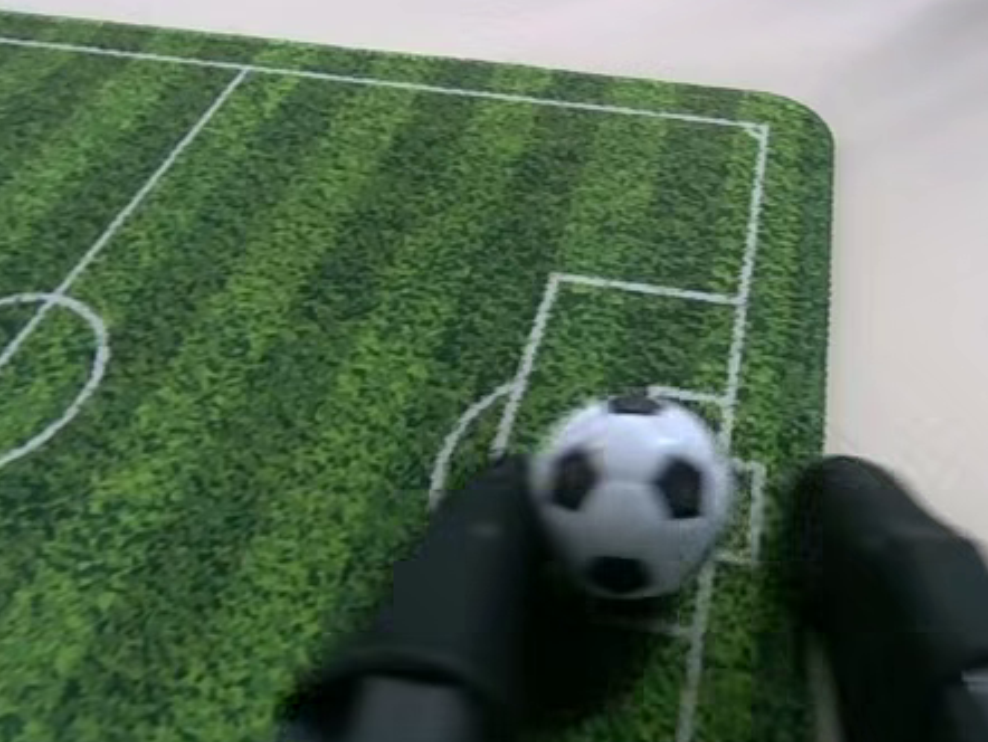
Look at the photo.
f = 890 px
Prompt: Before I do anything, I need to know how wide the soccer ball is. In meters, please. Digits only.
Response: 0.018

